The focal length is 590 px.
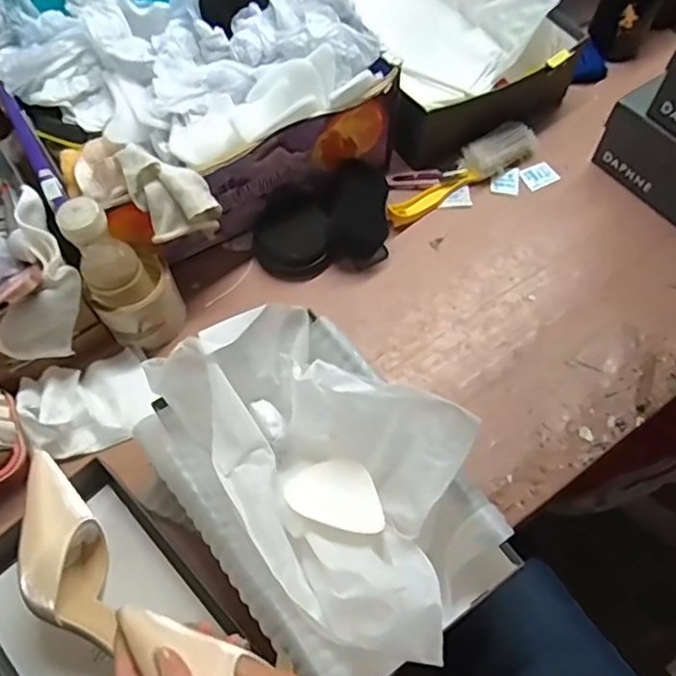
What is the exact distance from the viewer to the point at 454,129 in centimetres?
72.4

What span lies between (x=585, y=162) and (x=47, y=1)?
678 millimetres

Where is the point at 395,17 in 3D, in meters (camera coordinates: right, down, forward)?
(0.082, -0.456, 0.847)

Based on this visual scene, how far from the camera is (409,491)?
47.6 centimetres

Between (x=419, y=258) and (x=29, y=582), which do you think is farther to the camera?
(x=419, y=258)

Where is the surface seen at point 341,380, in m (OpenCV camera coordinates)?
(0.003, 0.035, 0.482)

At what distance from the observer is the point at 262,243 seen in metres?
0.69

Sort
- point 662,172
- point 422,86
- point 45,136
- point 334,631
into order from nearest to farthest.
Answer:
point 334,631 < point 45,136 < point 662,172 < point 422,86

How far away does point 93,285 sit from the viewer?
0.58 meters

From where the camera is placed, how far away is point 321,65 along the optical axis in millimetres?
624

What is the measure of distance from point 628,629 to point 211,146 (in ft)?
4.38

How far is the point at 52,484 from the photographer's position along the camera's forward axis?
520 mm

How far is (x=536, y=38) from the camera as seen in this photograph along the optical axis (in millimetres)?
799

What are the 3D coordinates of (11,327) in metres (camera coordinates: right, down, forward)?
(-0.307, -0.010, 0.542)

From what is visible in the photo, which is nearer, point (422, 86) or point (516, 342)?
point (516, 342)

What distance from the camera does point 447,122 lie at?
70.8cm

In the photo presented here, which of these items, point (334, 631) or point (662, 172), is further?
point (662, 172)

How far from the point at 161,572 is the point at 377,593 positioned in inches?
9.07

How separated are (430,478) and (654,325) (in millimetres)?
350

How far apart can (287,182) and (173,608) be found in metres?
0.47

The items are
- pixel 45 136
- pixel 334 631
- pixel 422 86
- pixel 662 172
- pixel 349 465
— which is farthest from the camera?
pixel 422 86

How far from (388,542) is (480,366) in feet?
0.78

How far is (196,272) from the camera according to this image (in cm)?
70.4
